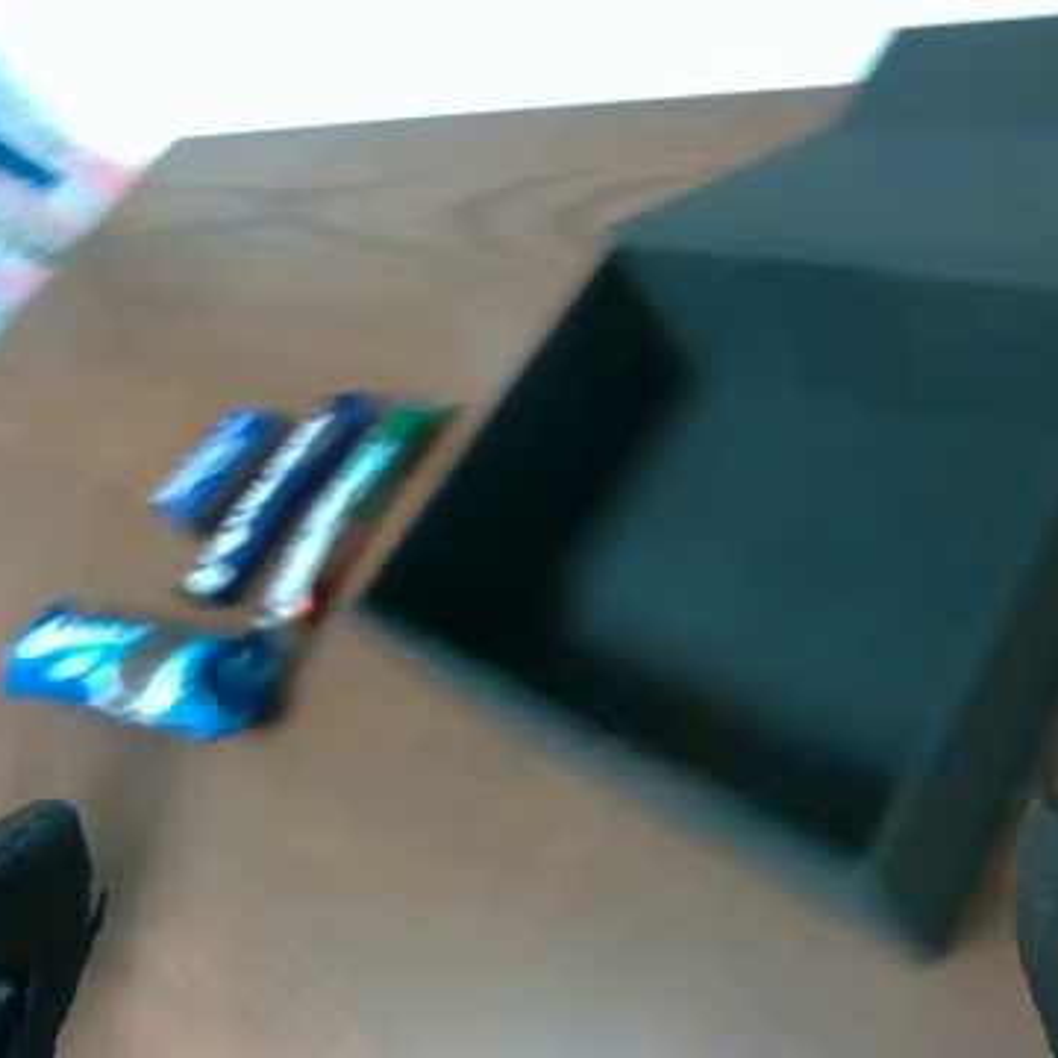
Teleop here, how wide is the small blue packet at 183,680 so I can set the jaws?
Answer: Approx. 0.047 meters
